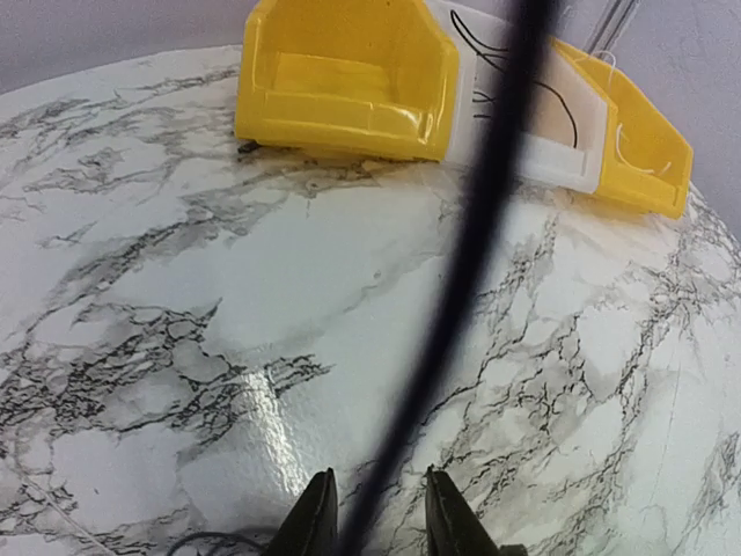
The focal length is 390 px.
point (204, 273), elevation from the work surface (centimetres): 0
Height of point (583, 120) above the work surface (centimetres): 6
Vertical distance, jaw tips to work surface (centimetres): 5
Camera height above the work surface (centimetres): 15
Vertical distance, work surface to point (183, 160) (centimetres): 0
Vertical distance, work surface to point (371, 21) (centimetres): 5
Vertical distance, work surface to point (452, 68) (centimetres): 7
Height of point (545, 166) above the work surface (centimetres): 3
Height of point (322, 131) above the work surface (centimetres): 3
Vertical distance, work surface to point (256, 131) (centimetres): 3
